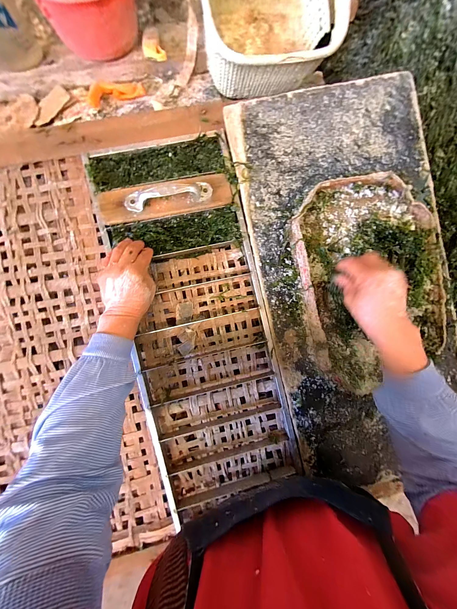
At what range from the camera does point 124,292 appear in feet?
1.025

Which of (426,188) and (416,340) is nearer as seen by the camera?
(416,340)

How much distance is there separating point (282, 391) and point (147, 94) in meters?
0.659

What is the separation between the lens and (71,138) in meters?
0.369

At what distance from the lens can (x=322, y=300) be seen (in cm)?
37.0

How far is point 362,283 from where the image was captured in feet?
0.887

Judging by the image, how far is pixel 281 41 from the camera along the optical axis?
0.451m

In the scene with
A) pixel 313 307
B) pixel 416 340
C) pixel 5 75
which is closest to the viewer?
pixel 416 340

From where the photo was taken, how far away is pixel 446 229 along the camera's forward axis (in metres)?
0.511

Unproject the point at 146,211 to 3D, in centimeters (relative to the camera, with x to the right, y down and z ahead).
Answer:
(-13.8, -15.6, 35.3)

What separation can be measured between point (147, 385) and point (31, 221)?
351 millimetres

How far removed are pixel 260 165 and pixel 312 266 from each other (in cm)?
19.7

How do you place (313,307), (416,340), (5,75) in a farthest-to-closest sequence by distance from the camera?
1. (5,75)
2. (313,307)
3. (416,340)

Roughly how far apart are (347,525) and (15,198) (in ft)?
2.089

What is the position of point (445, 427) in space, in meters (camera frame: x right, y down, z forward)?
(0.243, 0.137, 0.235)

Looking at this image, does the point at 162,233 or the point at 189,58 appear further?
the point at 189,58

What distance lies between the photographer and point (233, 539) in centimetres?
19.7

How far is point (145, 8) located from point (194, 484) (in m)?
0.990

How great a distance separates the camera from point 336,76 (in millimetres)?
518

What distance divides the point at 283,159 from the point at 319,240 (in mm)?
153

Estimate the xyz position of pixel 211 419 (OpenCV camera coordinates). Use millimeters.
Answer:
(-31, 219, 397)

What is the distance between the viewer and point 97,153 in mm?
361

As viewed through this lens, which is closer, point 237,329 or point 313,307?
point 313,307
